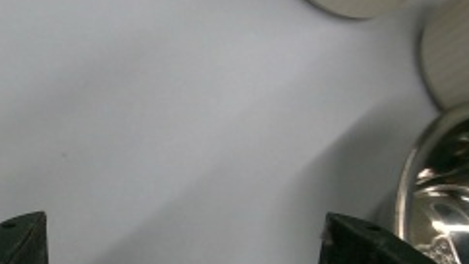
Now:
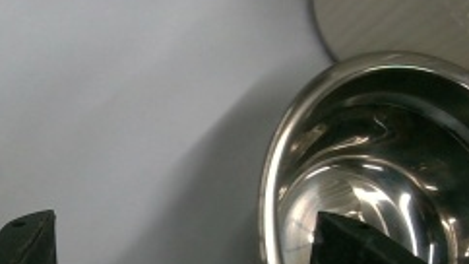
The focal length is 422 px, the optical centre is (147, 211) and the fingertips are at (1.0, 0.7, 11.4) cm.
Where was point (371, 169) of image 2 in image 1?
[465, 201]
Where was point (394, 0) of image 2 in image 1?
out of view
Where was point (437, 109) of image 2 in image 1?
out of view
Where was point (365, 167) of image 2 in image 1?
[460, 198]
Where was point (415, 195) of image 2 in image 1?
out of view
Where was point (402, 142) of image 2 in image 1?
out of view
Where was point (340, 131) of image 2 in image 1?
[447, 162]
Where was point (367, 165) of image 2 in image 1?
[463, 197]
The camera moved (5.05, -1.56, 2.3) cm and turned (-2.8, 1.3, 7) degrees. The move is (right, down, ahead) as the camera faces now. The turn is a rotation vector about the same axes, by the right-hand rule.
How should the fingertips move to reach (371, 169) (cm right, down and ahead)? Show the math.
Match in image 1: (465, 201)
Lens distortion: small
Corrected for the turn = (465, 201) rotated by (2.8, -1.3, -7) degrees = (447, 143)
Disparity in x = 447 − 371 = 76 px
Pixels from centre = 447 − 147 = 300 px
Depth = (focal length × move right − pixels from centre × move ahead) / disparity = (422 × 5.05 − 300 × 2.3) / 76 = (2131.1 − 690) / 76 = 1441.1 / 76 = 19.0 cm
Right of the camera = (x − centre x) × depth / focal length = (371 − 147) × 19.0 / 422 = 10.1 cm
Down from the camera = (y − centre y) × depth / focal length = (169 − 211) × 19.0 / 422 = -1.9 cm
Offset = (right, down, depth) − fingertips = (10.1, -1.9, 19.0) − (1.0, 0.7, 11.4) = (9.1, -2.6, 7.6) cm
Is that point where the fingertips would close? no
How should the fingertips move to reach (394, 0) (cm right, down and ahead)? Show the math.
Match in image 1: out of view, so can't triangulate
Estimated depth ≈ 16.2 cm
Right of the camera ≈ 9.6 cm
Down from the camera ≈ -8.2 cm
Offset = (right, down, depth) − fingertips = (9.6, -8.2, 16.2) − (1.0, 0.7, 11.4) = (8.6, -8.9, 4.8) cm
Is that point where the fingertips would close? no
